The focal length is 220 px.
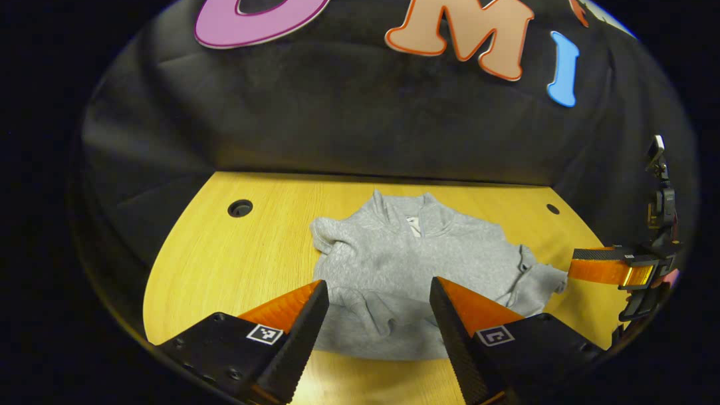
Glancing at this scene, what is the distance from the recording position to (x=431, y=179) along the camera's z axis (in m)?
0.465

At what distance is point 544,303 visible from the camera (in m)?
0.184

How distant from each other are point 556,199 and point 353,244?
64.8 centimetres

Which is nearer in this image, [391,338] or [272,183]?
[391,338]

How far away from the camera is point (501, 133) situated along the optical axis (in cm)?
36.8

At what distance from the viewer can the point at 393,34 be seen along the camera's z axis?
0.749 ft

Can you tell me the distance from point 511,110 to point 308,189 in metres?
0.467

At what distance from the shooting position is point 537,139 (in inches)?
14.81

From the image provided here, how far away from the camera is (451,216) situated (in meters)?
0.348

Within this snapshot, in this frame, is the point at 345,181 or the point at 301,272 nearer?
the point at 301,272

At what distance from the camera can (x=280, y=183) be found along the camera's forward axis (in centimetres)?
42.5

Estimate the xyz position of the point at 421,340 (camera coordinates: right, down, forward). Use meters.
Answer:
(0.060, 0.173, 0.179)

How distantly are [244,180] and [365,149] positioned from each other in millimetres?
274

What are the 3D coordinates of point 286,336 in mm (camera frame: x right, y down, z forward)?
(-34, 66, 71)

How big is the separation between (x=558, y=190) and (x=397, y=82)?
665mm

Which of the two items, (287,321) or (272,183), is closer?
(287,321)

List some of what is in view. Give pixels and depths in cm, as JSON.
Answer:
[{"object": "black cloth wall", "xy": [370, 114], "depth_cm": 34.5}]

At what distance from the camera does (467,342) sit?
0.203ft
